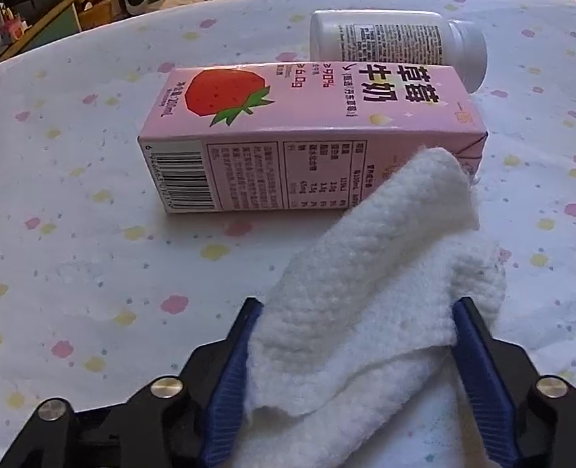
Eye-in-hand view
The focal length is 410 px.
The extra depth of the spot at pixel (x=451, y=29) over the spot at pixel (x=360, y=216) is 5 cm.
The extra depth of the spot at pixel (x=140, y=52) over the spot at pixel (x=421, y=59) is 6 cm.
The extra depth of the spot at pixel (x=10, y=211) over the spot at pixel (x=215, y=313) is 4 cm.
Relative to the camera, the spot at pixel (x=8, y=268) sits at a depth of 15 cm.
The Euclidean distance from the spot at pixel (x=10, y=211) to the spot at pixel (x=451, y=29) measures 23 cm.
